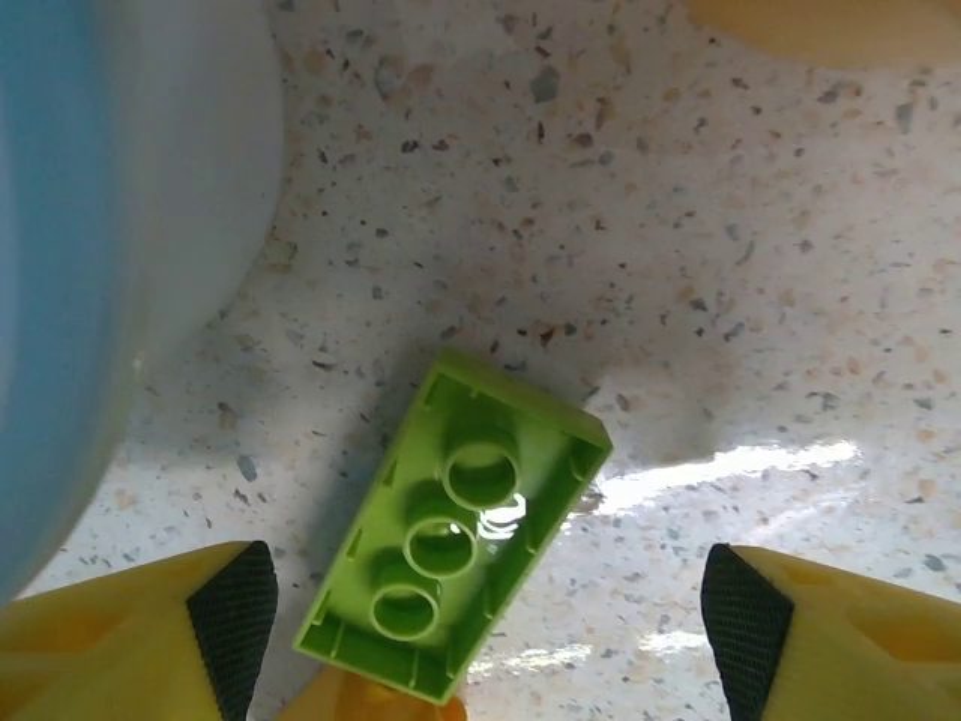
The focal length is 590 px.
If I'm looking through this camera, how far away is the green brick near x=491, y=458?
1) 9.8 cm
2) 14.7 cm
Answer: 1)
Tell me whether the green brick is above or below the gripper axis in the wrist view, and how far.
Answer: up by 1.4 cm
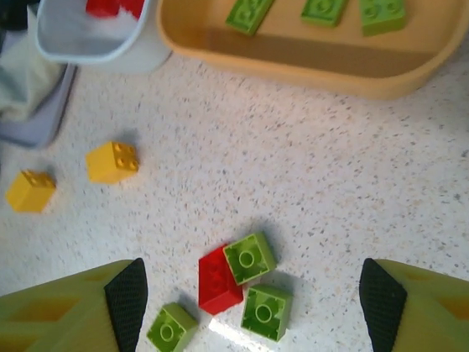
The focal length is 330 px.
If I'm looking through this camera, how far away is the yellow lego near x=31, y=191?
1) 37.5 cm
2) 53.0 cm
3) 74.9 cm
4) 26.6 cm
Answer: 1)
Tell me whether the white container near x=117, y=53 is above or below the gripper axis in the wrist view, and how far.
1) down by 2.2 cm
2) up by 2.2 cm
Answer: 2)
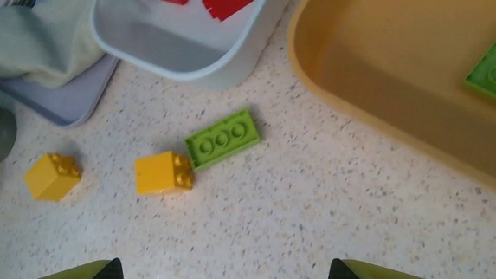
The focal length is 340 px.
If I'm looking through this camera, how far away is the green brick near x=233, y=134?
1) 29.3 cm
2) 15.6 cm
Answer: 1)
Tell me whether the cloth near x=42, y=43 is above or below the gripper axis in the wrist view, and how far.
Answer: up by 1.4 cm
